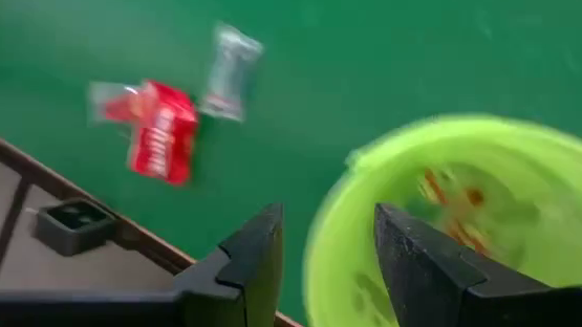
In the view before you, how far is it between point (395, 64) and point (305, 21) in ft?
0.258

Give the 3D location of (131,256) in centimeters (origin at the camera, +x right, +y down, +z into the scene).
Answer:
(-15.0, 8.7, 32.7)

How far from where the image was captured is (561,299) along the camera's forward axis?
38mm

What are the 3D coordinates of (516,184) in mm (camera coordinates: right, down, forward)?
(140, 13, 205)

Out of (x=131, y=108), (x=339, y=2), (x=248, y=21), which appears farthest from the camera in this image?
(x=131, y=108)

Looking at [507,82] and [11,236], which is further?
[11,236]

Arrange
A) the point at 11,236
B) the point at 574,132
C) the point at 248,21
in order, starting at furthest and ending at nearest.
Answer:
1. the point at 11,236
2. the point at 248,21
3. the point at 574,132

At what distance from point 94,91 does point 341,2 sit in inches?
9.60

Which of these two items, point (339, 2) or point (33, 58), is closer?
point (339, 2)

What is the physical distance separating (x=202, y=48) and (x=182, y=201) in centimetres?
13.5

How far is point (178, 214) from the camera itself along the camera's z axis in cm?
31.1

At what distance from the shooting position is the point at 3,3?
36.3 centimetres

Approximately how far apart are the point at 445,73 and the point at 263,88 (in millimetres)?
139

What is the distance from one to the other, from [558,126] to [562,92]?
2.2cm

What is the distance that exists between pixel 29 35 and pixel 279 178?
0.302 meters

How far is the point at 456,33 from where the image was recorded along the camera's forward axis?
234mm

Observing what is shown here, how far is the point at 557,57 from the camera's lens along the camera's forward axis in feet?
0.710

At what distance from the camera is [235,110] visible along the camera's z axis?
28.5cm

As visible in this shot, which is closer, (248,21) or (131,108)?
(248,21)

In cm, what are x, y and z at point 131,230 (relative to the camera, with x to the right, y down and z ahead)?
(-14.9, 6.2, 32.5)

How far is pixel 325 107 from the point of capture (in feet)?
0.871

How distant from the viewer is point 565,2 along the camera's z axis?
0.213 meters

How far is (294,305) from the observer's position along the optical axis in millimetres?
281
